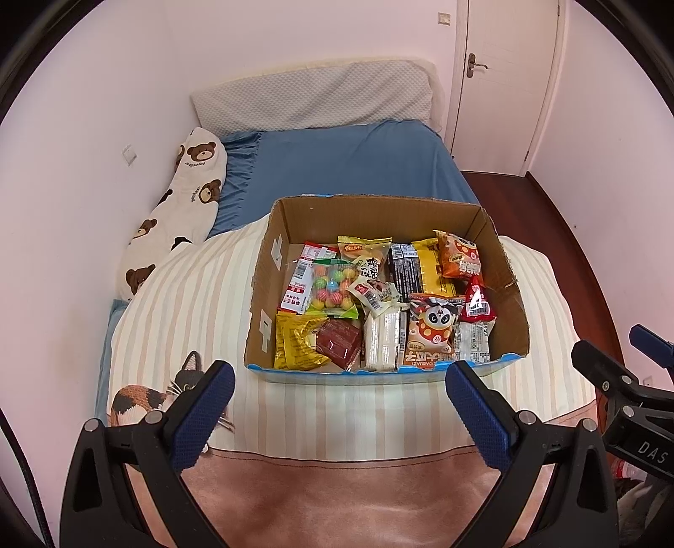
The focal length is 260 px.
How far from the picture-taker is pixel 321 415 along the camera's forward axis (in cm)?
31.8

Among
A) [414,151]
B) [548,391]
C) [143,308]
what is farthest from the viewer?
[414,151]

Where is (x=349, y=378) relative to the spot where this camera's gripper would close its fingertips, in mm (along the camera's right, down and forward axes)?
(12, 65, 137)

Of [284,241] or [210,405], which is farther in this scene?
[284,241]

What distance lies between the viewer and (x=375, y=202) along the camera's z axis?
1.189 feet

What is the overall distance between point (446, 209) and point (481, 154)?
1815 mm

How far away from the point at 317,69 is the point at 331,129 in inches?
15.68

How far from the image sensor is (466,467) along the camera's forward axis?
27.4 centimetres

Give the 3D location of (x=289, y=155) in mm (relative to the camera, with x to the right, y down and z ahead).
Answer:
(-249, -675, 1208)

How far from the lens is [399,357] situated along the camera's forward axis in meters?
0.315

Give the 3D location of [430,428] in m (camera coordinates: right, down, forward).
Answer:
(0.128, 0.196, 0.303)

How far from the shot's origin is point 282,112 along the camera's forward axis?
130.2 centimetres

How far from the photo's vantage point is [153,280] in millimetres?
430

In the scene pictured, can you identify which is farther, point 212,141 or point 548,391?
point 212,141

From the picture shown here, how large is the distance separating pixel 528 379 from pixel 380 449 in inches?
10.32

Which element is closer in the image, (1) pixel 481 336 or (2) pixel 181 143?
(1) pixel 481 336

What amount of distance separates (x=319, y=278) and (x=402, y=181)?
2.771ft

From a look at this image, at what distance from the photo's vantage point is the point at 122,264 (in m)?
0.766

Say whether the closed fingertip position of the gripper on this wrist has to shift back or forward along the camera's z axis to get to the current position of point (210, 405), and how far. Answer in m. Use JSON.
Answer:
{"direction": "back", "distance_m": 0.046}

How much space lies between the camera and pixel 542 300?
371mm

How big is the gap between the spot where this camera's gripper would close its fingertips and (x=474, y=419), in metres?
0.075

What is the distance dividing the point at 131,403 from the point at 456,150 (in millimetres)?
2180

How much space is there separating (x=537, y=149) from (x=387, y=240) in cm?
217.6

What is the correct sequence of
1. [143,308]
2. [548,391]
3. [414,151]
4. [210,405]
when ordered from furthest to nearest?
1. [414,151]
2. [143,308]
3. [548,391]
4. [210,405]

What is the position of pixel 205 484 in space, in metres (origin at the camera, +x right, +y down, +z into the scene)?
(-0.199, 0.300, 0.266)

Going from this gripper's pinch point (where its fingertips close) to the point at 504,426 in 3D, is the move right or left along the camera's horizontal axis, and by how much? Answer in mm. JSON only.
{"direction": "right", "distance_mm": 52}

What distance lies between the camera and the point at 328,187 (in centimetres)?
105.2
